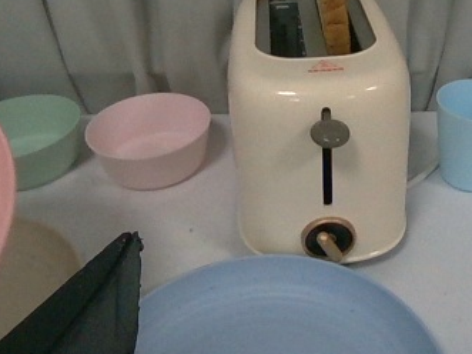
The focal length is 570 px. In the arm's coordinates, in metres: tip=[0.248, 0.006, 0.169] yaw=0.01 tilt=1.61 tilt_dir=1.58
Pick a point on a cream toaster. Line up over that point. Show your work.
Cream toaster: pixel (325, 117)
Spot straight below the gripper: below the picture
Gap right in the picture ≈ 0.001 m
Gap up in the picture ≈ 0.240 m
Picture right, in the arm's axes = (cos(yaw), sin(yaw)) = (cos(0.01), sin(0.01)) = (1.000, 0.010)
Picture up, in the arm's axes = (-sin(yaw), cos(yaw)) = (-0.010, 1.000)
Move = gap right × picture right + gap up × picture up = 0.001 × (1.000, 0.010) + 0.240 × (-0.010, 1.000) = (-0.001, 0.240) m
Target = tip + move = (0.248, 0.006) + (-0.001, 0.240) = (0.247, 0.246) m
Length of the move = √((-0.001)² + 0.240²) = 0.240 m
Lined up already (within 0.02 m)? 0.240 ≥ 0.02, so no
